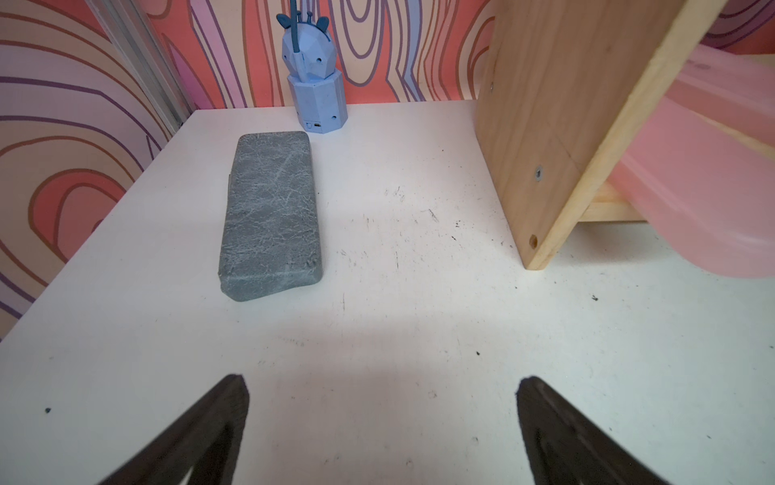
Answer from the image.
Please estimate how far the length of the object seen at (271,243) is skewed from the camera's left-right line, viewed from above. around 77°
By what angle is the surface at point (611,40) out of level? around 90°
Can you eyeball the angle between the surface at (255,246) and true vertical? around 79°
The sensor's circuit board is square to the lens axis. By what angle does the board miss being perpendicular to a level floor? around 51°
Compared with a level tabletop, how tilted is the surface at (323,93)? around 87°
